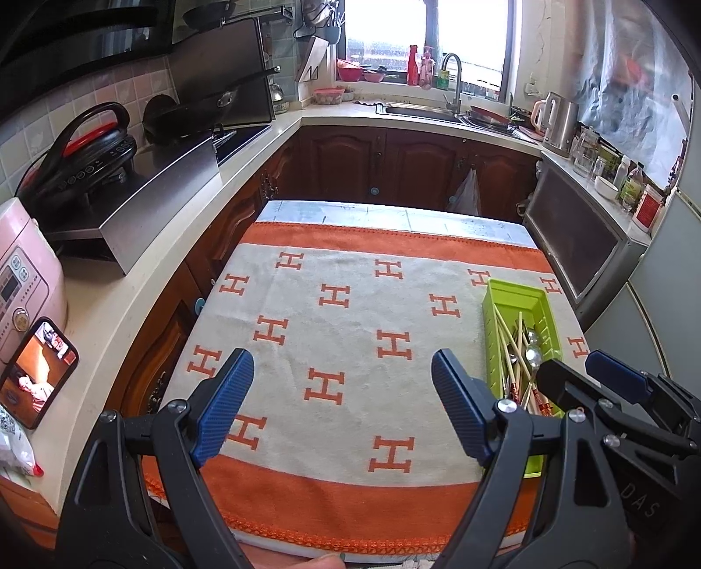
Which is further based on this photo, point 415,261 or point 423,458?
point 415,261

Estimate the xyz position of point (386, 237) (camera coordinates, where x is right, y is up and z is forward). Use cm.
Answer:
(8.4, 7.4, 52.6)

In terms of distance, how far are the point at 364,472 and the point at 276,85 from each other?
4.393 ft

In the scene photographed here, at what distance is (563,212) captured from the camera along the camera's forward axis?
2.555 feet

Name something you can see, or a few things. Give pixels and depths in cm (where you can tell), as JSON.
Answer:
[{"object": "black grill", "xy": [81, 153]}, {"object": "phone", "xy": [37, 372]}, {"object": "lime-green tray", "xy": [516, 296], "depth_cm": 38.5}]

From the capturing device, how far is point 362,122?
95.1 cm

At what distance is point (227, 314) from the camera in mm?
391

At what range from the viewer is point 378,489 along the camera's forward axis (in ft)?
0.725

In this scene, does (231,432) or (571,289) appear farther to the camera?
(571,289)

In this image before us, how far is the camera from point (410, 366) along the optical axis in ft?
1.097

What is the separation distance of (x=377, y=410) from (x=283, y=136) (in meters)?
0.823

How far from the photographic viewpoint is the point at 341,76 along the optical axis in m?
1.247

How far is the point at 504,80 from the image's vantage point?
3.746 feet

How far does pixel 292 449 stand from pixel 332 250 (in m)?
0.345

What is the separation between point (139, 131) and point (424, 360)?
3.739ft

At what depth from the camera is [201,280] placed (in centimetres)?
48.7

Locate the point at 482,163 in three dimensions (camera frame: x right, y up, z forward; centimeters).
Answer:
(60.9, 48.7, 99.5)

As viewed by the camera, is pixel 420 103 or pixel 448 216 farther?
pixel 420 103
